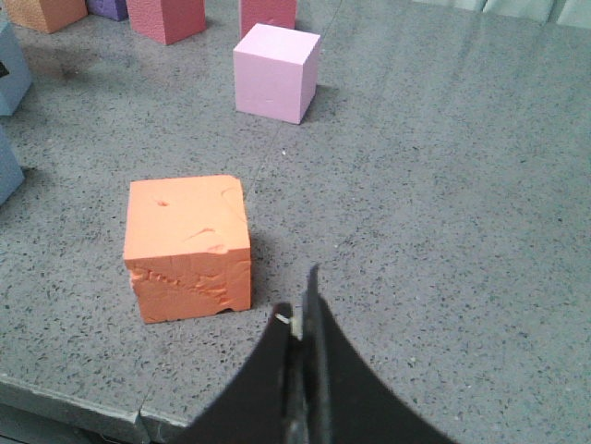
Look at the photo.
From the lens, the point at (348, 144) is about 15.9 inches away.
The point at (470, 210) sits 13.9 inches from the camera.
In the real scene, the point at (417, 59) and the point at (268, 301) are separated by 14.8 inches, point to point.
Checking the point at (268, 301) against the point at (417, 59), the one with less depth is the point at (268, 301).
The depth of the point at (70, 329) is 10.3 inches.
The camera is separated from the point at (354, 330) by 10.7 inches.
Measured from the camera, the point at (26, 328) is 10.3 inches away.
